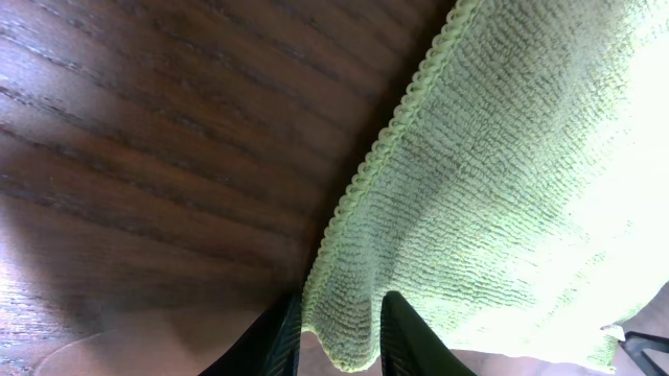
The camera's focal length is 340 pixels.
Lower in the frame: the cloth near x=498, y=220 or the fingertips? the fingertips
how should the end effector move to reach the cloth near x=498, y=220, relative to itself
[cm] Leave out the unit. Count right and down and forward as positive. [+5.7, -1.0, +3.1]
